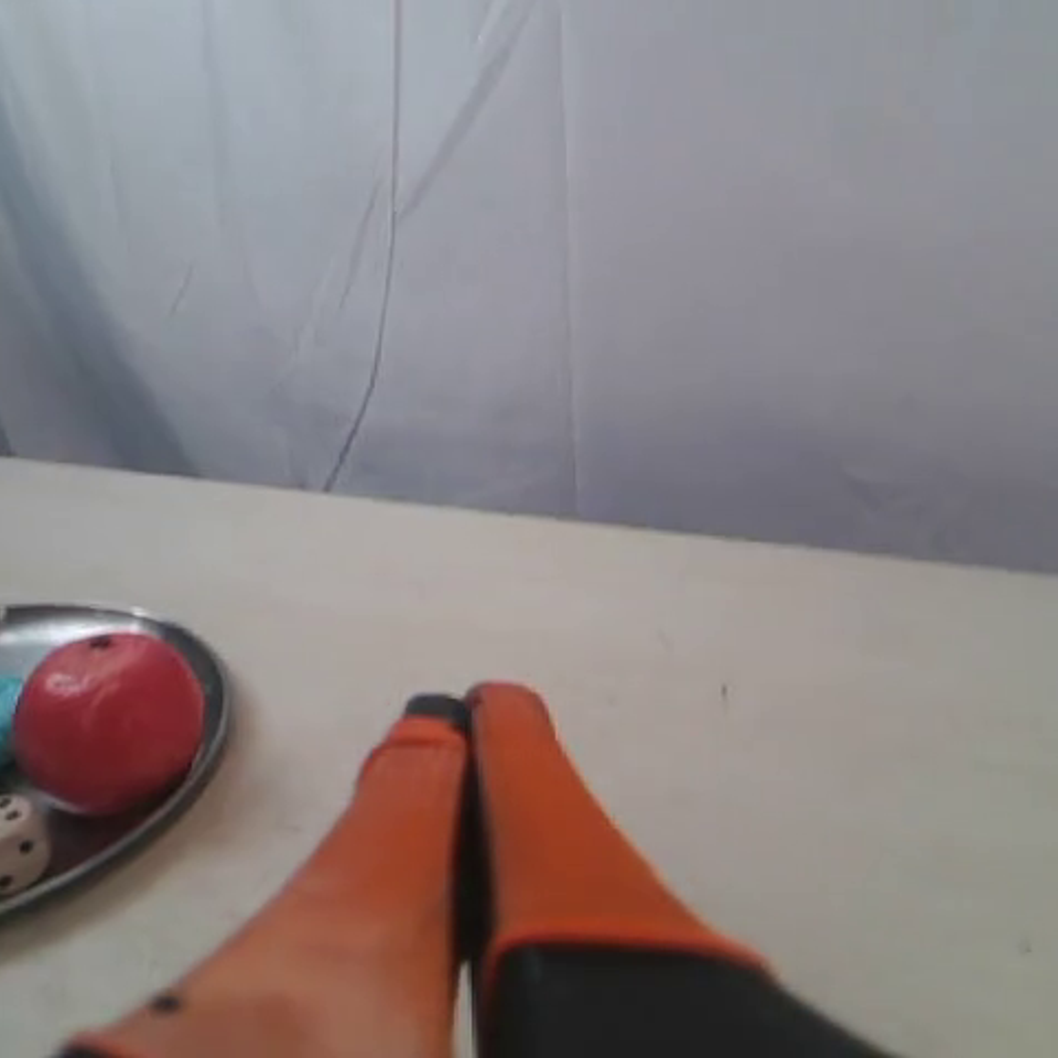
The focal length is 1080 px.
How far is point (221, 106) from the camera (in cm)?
90.0
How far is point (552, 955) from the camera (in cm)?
6.9
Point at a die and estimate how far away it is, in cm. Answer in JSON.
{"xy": [5, 843], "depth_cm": 43.4}
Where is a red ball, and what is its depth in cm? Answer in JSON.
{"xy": [109, 721], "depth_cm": 45.9}
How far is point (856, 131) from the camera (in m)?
0.709
